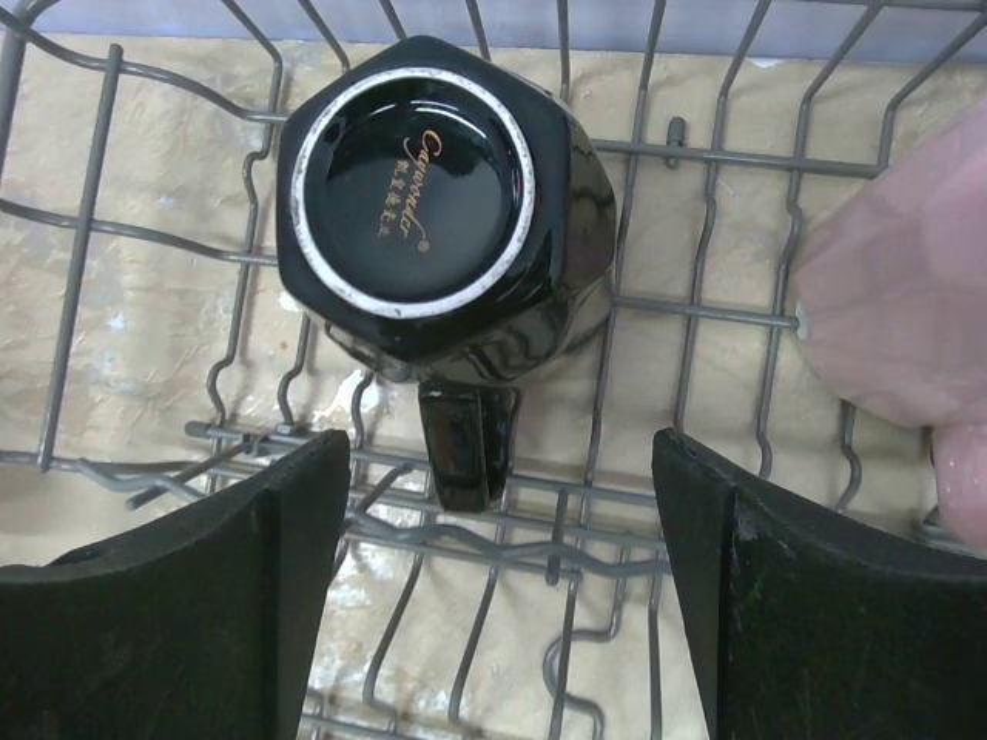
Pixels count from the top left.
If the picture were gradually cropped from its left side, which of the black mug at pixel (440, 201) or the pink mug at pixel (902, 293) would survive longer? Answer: The pink mug.
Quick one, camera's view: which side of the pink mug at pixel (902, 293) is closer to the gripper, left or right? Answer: Left.
